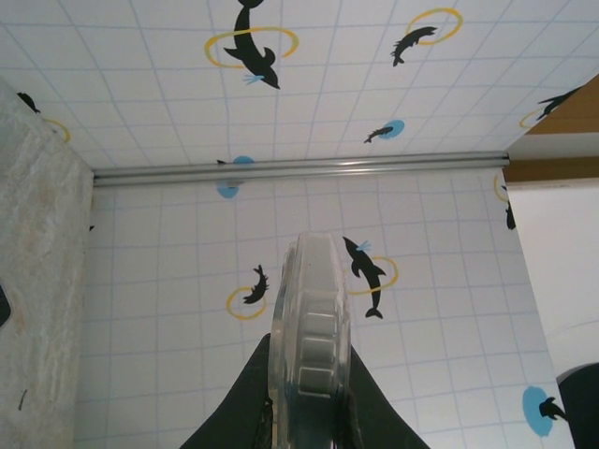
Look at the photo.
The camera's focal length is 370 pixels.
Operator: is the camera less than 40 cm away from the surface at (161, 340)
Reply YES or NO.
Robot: NO
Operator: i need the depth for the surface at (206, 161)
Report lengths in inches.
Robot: 31.5 in
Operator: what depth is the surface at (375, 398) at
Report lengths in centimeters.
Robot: 6.1 cm
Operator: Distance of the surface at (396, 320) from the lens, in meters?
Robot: 0.782 m
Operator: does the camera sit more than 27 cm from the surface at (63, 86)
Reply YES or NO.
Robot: YES
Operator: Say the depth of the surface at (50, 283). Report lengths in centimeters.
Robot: 55.7 cm
